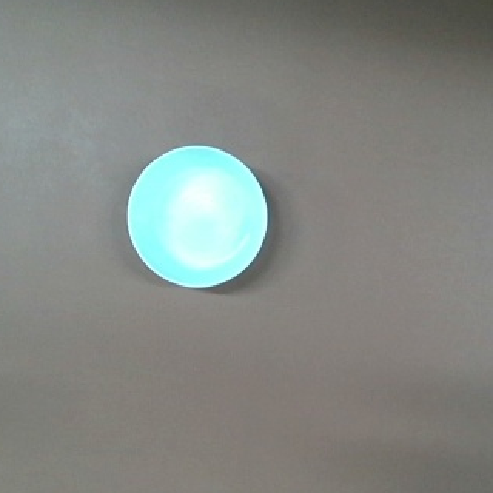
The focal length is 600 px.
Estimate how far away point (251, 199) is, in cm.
53.3
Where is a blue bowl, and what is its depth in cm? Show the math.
Pixel: (196, 216)
Opposite edges: (147, 166), (247, 266)
Size in pixels = √((247 − 147)² + (266 − 166)²) = 141 px
True size ≈ 12.4 cm
Depth = focal length × true size ÷ size in pixels = 600 × 12.4 ÷ 141 = 52.8 cm
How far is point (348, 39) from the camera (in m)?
0.538
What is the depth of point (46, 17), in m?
0.541
